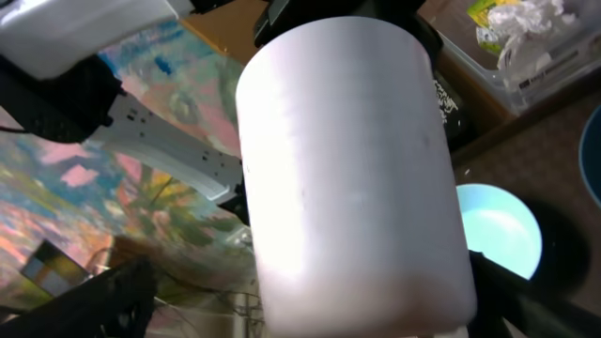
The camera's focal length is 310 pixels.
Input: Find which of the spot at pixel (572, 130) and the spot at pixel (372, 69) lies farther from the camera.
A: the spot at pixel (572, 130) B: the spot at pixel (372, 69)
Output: A
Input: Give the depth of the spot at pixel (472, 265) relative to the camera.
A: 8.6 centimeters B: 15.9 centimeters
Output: A
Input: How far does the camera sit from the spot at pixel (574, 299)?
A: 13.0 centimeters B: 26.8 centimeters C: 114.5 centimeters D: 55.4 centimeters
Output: B
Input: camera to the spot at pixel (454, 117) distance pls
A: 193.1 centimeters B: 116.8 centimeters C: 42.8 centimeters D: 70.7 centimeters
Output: C
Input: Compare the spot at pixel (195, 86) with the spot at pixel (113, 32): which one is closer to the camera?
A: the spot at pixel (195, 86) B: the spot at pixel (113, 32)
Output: B
